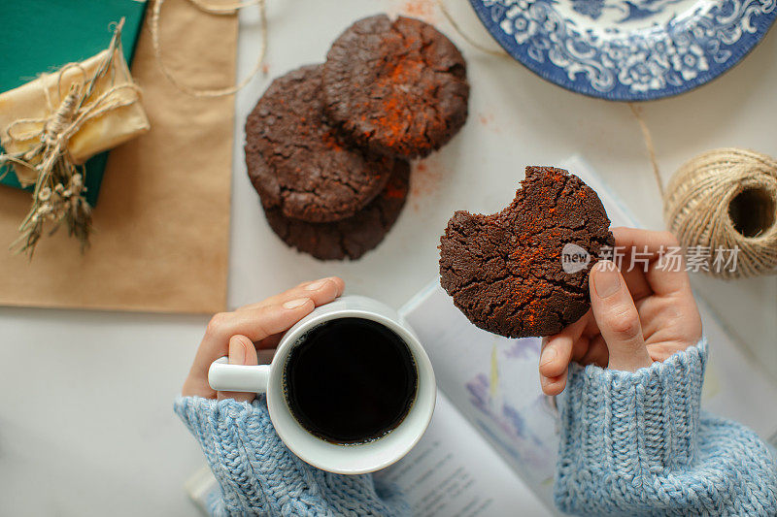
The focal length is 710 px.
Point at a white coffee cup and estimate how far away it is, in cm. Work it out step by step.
Position in the image: (311, 441)
Opposite edges: (210, 368), (433, 410)
Size in the image = √((433 − 210)² + (410 − 368)²) = 227 px
Real size ≈ 10.9 cm
Distance from the camera = focal length × real size / size in the image = 710 × 10.9 / 227 = 34.1 cm
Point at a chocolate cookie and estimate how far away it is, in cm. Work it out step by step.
Position in the image: (527, 256)
Opposite edges: (463, 312), (595, 194)
Size in the image = √((595 − 463)² + (312 − 194)²) = 177 px
Real size ≈ 8.6 cm
Distance from the camera = focal length × real size / size in the image = 710 × 8.6 / 177 = 34.5 cm
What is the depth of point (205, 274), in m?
0.47
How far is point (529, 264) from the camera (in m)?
0.34
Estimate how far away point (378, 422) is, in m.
0.37
